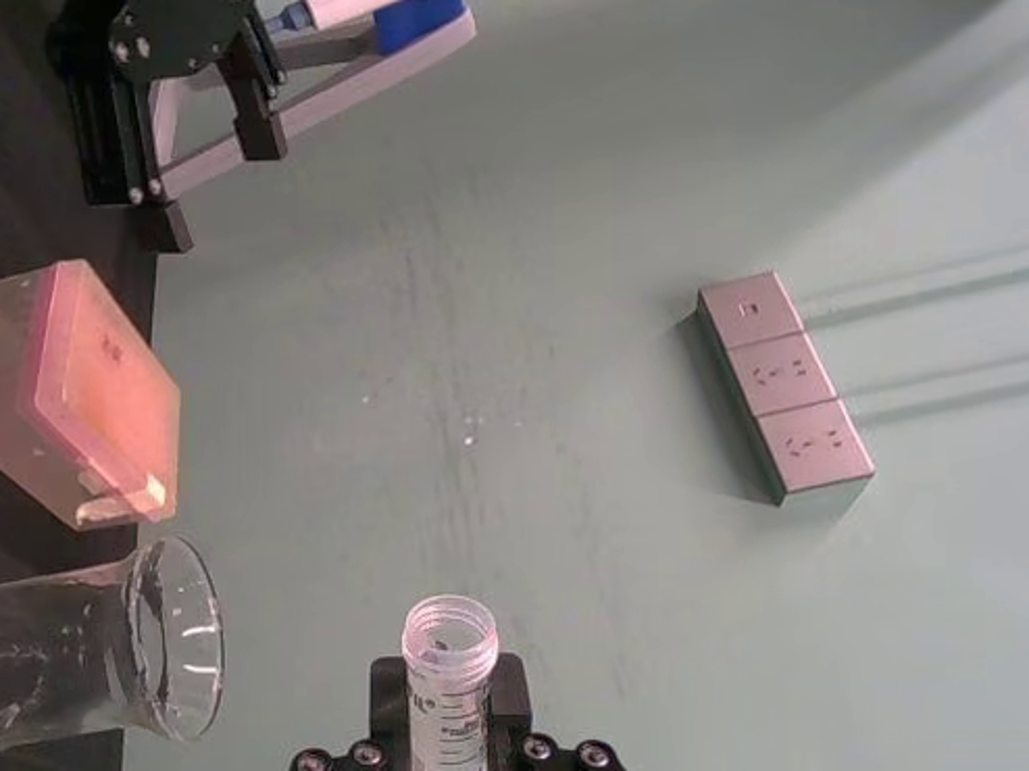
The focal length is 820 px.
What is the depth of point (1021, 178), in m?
0.93
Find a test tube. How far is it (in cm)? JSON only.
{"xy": [446, 713], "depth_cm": 14.6}
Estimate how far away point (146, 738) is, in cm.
78.0
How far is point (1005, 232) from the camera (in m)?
0.90
